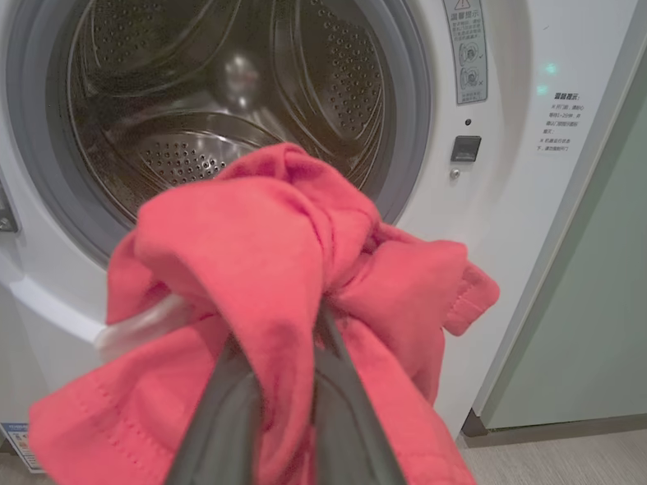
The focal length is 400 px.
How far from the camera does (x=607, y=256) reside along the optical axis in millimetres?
439

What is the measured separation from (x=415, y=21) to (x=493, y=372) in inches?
17.37

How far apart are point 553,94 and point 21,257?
48.4 centimetres

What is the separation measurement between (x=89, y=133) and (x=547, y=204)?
0.416 meters

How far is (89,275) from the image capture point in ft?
1.259

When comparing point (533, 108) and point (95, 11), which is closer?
point (95, 11)

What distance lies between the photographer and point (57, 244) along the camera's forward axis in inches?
14.18

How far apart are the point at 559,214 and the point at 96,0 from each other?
44.1 cm

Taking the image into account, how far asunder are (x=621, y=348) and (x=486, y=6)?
463mm

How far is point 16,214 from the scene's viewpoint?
33.9cm

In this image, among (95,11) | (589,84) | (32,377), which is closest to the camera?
(95,11)

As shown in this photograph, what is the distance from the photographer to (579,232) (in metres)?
0.416

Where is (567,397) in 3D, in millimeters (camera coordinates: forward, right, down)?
(576, 338, 215)

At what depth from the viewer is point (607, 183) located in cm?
38.8

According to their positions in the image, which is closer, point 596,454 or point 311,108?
point 311,108

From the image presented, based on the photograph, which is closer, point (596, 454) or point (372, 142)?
point (372, 142)

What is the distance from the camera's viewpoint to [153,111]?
0.346 meters

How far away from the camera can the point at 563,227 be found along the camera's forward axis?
0.419 meters

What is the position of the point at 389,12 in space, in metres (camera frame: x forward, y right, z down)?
(0.296, 0.047, -0.166)

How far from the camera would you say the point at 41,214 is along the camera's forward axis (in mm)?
343

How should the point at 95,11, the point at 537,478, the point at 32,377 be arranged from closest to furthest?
the point at 95,11 < the point at 32,377 < the point at 537,478

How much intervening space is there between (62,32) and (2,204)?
158 millimetres

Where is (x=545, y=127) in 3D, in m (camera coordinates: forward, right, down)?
(0.341, 0.179, -0.094)
